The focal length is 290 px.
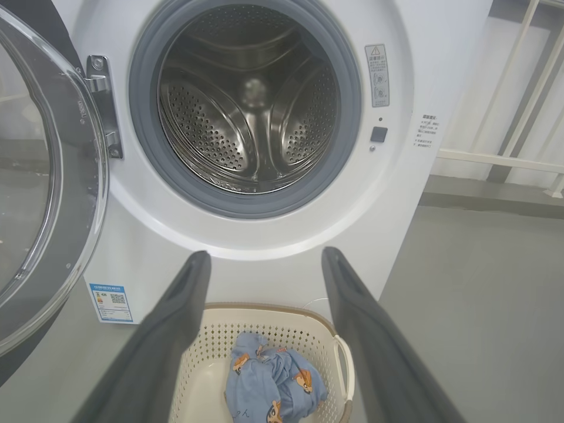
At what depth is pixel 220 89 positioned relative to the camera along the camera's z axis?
714 mm

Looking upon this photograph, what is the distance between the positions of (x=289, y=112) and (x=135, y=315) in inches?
23.29

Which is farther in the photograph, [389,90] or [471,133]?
[471,133]

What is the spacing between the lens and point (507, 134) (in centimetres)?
143.0

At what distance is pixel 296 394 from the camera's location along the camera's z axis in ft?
1.402

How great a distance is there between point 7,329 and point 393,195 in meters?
0.490

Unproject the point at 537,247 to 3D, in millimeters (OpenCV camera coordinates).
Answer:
(1005, 142, 1125)

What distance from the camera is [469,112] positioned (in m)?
1.364

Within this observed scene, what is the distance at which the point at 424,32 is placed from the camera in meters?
0.368

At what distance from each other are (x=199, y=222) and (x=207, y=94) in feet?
1.265

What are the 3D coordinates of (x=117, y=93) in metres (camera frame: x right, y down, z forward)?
(-0.226, -0.163, 0.394)

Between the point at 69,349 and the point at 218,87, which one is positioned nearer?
the point at 69,349

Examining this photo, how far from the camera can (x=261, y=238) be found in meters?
0.518

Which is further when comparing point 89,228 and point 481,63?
point 481,63

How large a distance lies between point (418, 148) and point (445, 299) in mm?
564

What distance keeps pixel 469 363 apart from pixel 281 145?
685mm

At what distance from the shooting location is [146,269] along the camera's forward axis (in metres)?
0.517

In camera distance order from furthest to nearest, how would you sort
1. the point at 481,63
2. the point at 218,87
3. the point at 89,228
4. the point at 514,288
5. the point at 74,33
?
the point at 481,63 → the point at 514,288 → the point at 218,87 → the point at 74,33 → the point at 89,228

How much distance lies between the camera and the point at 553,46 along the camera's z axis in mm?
1238

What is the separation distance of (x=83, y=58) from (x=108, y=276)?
36.1 centimetres

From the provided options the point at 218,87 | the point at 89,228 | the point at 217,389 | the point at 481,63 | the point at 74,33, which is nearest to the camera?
the point at 89,228

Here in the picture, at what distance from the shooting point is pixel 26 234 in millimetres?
282

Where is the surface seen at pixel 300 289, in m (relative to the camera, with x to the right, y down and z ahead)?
(0.036, 0.154, 0.559)
